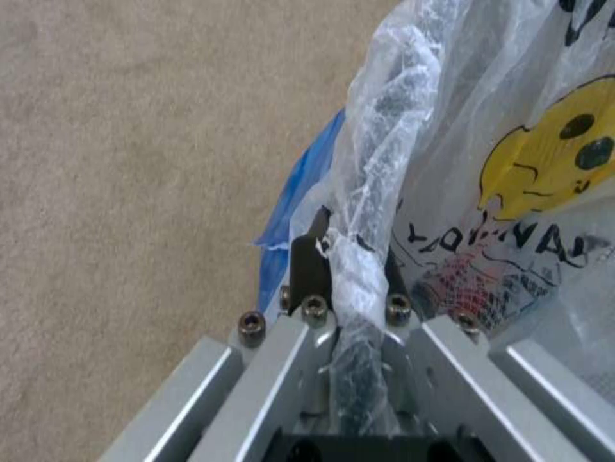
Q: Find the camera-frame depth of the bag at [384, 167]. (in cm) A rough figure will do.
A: ~10 centimetres
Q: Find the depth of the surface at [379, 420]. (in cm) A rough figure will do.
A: ~9 centimetres
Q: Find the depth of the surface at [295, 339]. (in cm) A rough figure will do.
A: ~8 centimetres
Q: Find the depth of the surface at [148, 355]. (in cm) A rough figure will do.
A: ~32 centimetres
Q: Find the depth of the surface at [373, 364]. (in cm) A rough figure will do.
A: ~9 centimetres
